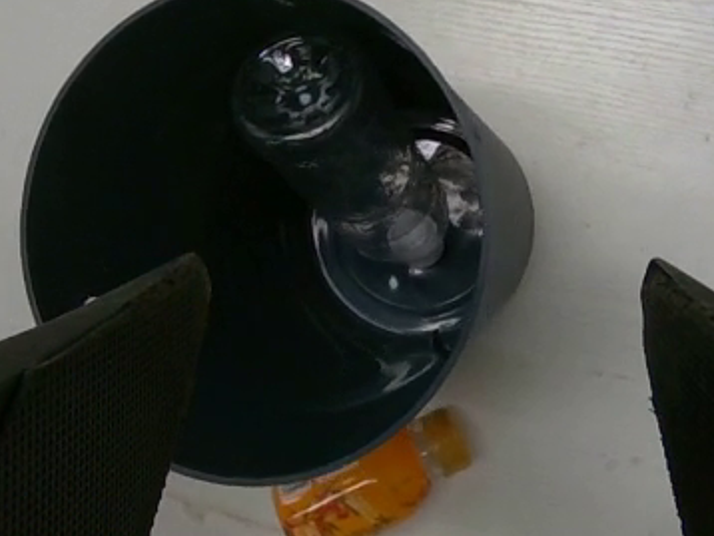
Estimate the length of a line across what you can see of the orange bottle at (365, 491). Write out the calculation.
Actual span ≈ 12.1 cm
Endpoints: (284, 531), (467, 443)
Span in the image = √((467 − 284)² + (531 − 443)²) = 203 px
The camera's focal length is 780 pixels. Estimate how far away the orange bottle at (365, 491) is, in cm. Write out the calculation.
Depth = focal length × actual span / span in the image = 780 × 12.1 / 203 = 46.5 cm
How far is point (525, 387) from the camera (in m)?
0.51
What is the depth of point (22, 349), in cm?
9.8
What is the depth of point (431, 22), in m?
0.53
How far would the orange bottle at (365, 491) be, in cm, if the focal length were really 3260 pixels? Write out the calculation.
Depth = focal length × actual span / span in the image = 3260 × 12.1 / 203 = 194.3 cm
